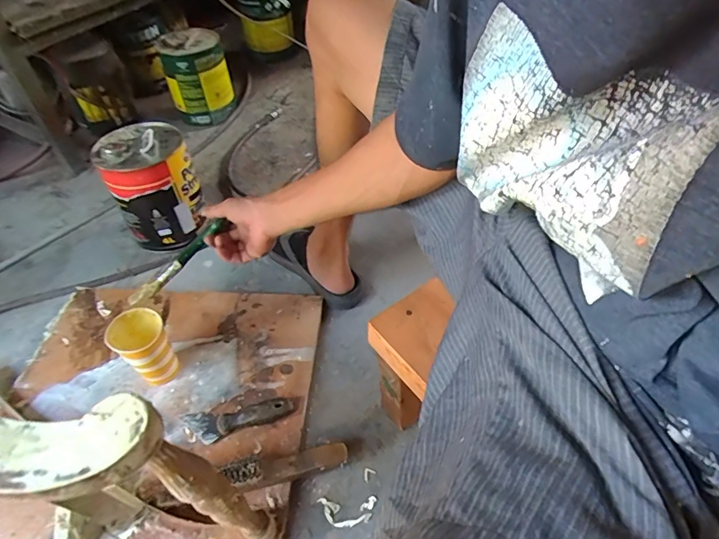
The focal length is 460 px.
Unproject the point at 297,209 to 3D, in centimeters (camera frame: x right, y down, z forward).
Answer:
(-7.2, -7.0, 54.0)

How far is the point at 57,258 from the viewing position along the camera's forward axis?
0.963m

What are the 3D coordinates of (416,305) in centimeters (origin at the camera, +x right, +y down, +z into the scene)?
(6.9, 4.4, 55.6)

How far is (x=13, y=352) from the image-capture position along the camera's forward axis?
0.818 m

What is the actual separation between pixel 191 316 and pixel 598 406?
71.9cm

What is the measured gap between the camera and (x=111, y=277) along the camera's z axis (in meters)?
0.925

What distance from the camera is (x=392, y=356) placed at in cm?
52.9

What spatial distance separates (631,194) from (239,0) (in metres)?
1.587

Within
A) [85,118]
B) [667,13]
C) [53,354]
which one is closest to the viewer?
[667,13]

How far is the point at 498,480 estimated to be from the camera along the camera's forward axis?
0.815 ft

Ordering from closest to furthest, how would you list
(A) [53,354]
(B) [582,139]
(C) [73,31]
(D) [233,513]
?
(B) [582,139], (D) [233,513], (A) [53,354], (C) [73,31]

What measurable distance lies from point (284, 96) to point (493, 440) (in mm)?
1363

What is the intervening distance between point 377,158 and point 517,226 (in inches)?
7.00

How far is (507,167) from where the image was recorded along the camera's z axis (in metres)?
0.311

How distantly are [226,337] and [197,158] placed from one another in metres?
0.605

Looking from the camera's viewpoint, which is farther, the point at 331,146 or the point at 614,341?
the point at 331,146

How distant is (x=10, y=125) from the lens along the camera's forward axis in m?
1.237

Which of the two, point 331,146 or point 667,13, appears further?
point 331,146

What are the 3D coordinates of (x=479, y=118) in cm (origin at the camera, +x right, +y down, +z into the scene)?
(7.3, -9.2, 28.0)

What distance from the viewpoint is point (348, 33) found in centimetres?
55.8

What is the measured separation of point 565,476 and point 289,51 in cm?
162.6

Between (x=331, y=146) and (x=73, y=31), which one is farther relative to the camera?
(x=73, y=31)

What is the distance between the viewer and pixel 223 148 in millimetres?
1241
